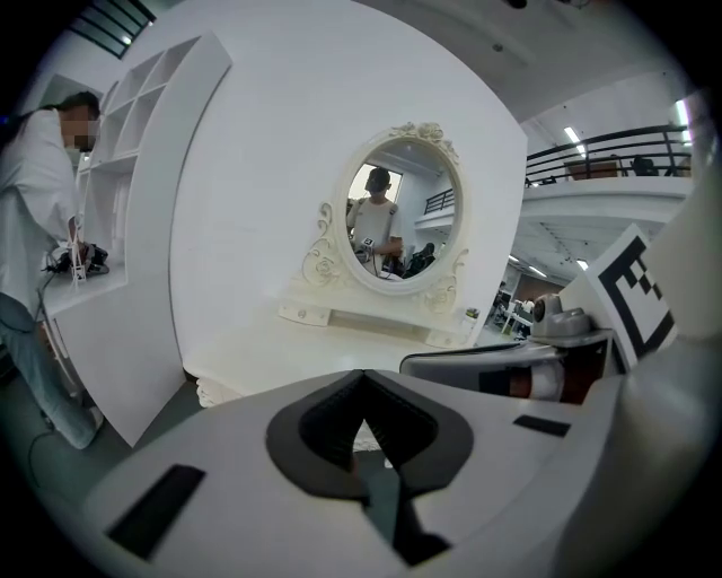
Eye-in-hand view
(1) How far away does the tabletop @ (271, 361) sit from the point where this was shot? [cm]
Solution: 35.1 centimetres
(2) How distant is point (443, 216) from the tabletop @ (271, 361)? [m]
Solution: 0.766 metres
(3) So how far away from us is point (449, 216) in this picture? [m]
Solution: 0.619 metres
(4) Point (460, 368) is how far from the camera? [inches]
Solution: 3.6 inches
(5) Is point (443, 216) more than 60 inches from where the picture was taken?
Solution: no
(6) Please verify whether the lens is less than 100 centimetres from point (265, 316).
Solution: yes
